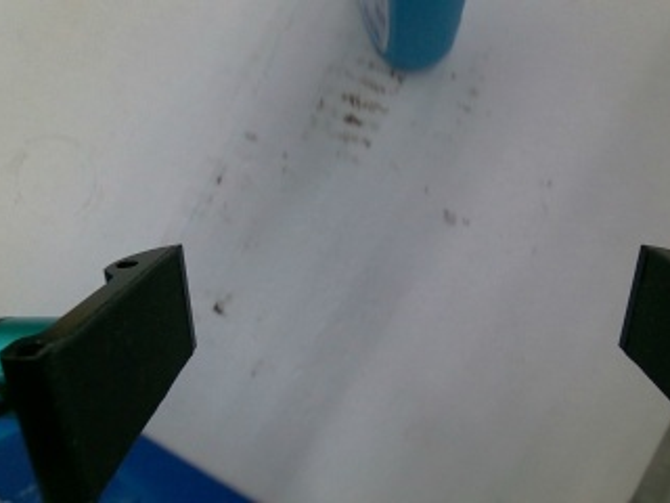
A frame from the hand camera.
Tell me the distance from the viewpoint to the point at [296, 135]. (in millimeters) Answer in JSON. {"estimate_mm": 271}
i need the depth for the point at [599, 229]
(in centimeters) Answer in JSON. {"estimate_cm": 24.9}
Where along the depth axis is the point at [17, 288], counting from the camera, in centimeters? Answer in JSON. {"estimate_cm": 28.6}
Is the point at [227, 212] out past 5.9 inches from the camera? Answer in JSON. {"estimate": true}
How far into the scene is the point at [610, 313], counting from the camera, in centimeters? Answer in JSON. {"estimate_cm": 24.7}
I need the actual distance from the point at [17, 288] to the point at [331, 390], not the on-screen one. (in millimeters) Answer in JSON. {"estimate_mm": 199}
